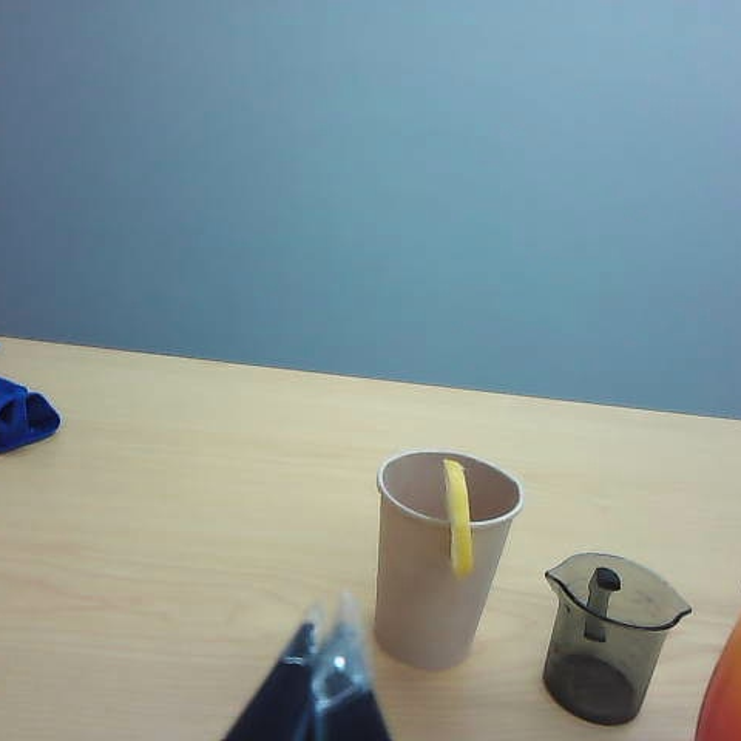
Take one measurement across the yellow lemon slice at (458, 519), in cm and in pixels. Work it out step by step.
Real span ~ 5.2 cm
Endpoints: (454, 460), (463, 577)
Apparent span = sqrt((463 - 454)**2 + (577 - 460)**2) = 117 px
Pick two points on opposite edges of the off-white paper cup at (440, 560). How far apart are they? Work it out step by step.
Real span ~ 6.4 cm
Endpoints: (379, 538), (493, 580)
Apparent span = sqrt((493 - 379)**2 + (580 - 538)**2) = 121 px
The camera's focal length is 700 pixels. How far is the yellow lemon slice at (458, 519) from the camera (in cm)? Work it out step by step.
Distance from the camera = focal length * real span / apparent span = 700 * 5.2 / 117 = 31.1 cm
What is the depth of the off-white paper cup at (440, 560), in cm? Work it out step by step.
Distance from the camera = focal length * real span / apparent span = 700 * 6.4 / 121 = 37.0 cm
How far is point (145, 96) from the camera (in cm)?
65.8
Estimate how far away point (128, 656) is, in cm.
34.1
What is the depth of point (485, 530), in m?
0.338
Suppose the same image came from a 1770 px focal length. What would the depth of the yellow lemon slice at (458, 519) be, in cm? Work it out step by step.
Distance from the camera = focal length * real span / apparent span = 1770 * 5.2 / 117 = 78.7 cm
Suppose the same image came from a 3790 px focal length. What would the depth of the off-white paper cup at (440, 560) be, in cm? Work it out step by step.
Distance from the camera = focal length * real span / apparent span = 3790 * 6.4 / 121 = 200.5 cm
